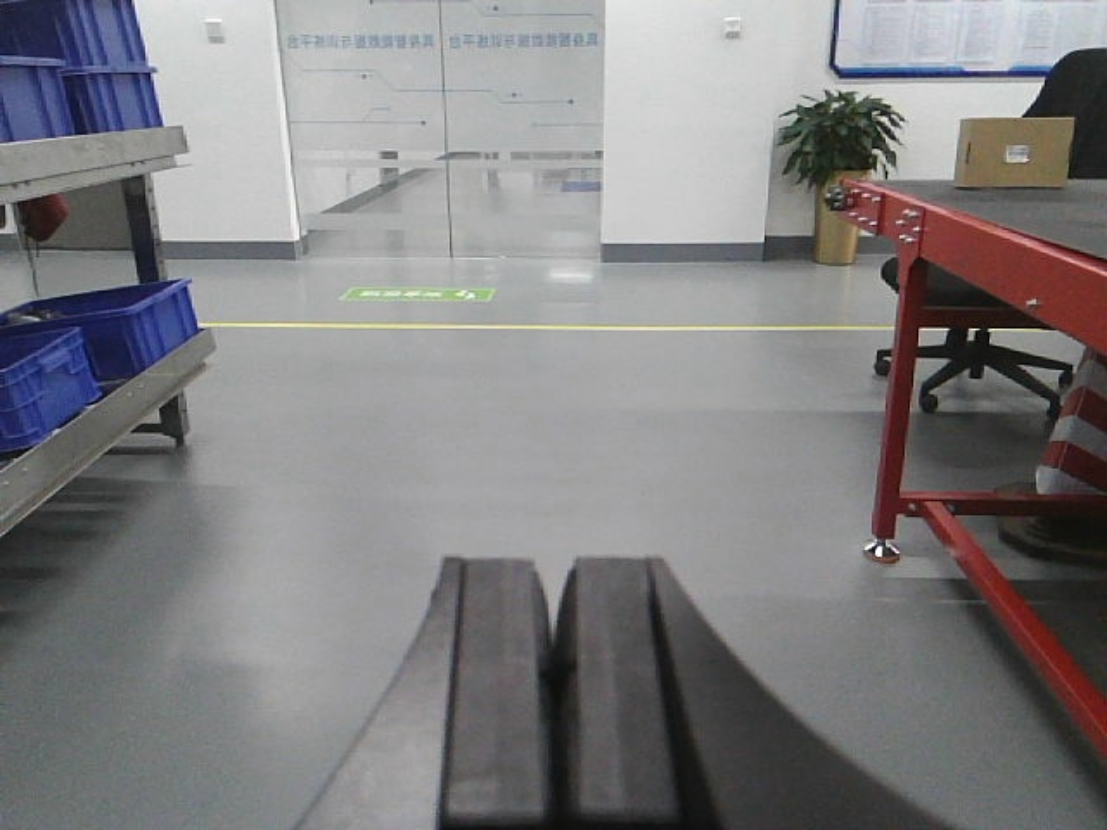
Compute the norm of the vector from the brown cardboard package at (1000, 151) to the metal rack at (52, 165). Report lengths in meters. Number only. Answer: 1.99
How long is the brown cardboard package, as best you can tell? Report lengths in meters. Number only. Answer: 0.26
Of the brown cardboard package and the metal rack at (52, 165), which is a longer way from the camera? Answer: brown cardboard package
